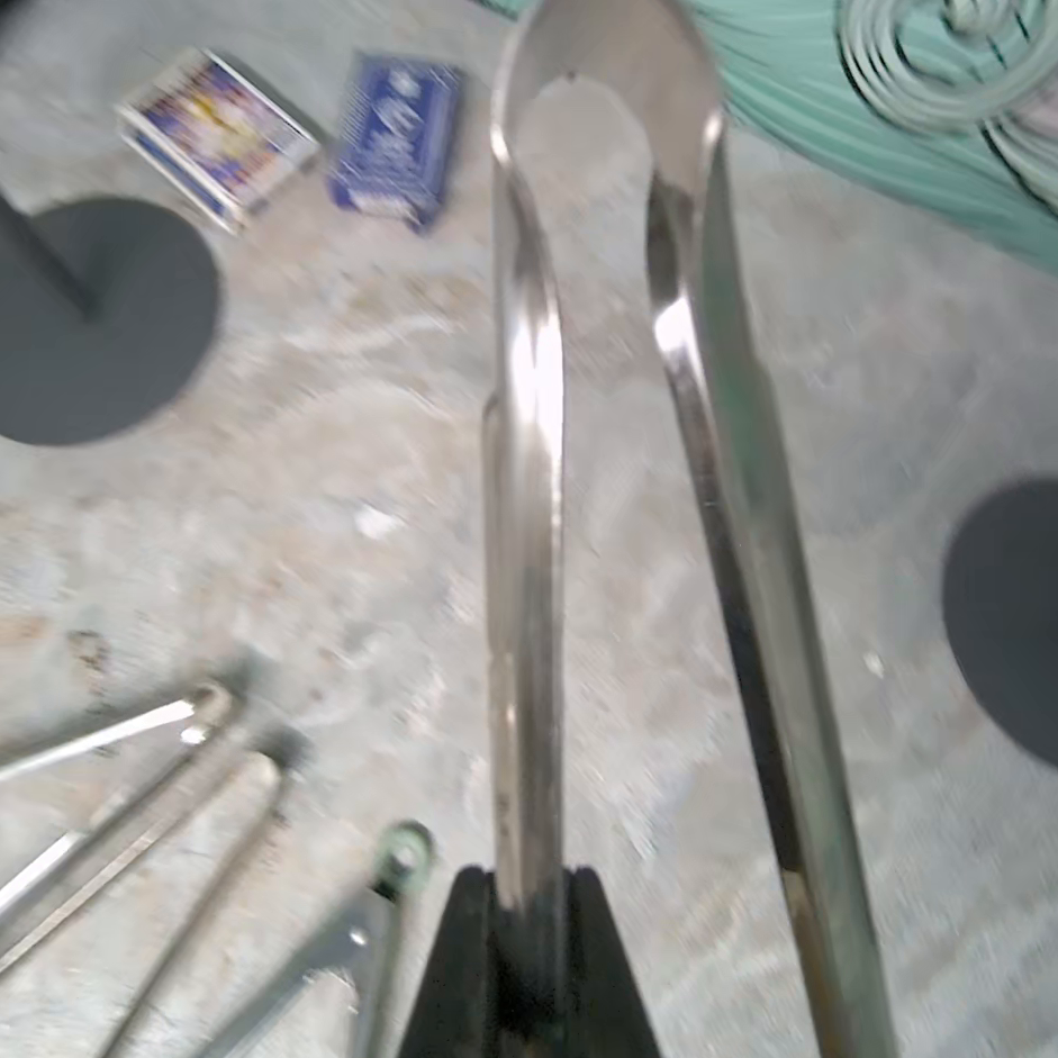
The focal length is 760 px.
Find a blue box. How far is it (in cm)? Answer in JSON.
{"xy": [405, 95], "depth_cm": 44.1}
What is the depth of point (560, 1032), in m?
0.072
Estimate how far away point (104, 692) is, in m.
0.342
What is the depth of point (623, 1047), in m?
0.067
